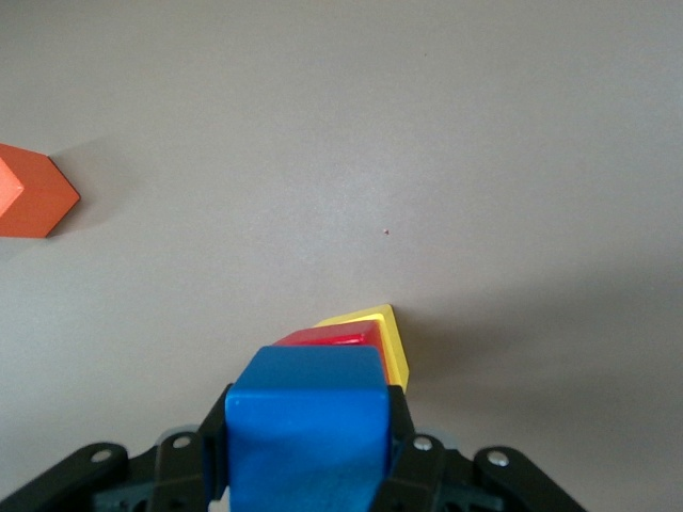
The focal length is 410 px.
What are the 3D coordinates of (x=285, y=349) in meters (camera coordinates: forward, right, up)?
(0.170, -0.024, -0.038)

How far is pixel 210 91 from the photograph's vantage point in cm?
31.0

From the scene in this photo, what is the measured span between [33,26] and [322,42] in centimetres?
25.2

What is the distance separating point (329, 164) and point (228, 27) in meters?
0.13

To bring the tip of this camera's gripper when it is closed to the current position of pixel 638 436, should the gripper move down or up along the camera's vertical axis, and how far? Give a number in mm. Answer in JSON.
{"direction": "down", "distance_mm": 50}

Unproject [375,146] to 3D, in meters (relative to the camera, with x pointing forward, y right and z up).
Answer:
(0.284, 0.021, 0.077)

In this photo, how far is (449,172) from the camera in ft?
0.90

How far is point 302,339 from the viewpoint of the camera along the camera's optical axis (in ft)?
0.71

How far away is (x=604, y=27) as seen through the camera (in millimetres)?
255

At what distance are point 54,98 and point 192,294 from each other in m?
0.20

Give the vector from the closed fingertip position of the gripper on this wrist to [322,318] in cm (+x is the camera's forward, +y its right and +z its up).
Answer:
(12.8, -0.4, 1.7)

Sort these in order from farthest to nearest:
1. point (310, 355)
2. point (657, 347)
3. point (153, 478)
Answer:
point (657, 347)
point (310, 355)
point (153, 478)

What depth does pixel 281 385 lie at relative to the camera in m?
0.13

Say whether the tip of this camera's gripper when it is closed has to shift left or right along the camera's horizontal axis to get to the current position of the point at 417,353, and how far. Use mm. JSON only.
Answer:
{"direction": "right", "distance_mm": 60}

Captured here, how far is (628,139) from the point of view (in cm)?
25.2

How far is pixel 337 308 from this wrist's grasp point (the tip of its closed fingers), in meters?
0.13

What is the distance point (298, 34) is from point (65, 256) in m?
0.26

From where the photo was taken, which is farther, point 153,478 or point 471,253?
point 471,253

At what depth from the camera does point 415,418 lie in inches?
10.98

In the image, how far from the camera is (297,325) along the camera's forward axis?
0.30 m

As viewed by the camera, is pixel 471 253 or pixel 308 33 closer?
pixel 471 253

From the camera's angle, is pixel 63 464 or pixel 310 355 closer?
pixel 63 464

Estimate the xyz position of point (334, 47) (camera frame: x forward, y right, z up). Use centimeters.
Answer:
(29.0, -0.7, 14.9)

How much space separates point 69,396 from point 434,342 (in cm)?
29.7

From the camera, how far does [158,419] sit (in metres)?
0.32

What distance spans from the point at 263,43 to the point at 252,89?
0.03 m

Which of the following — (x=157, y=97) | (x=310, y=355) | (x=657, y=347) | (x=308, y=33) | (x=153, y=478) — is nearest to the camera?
(x=153, y=478)
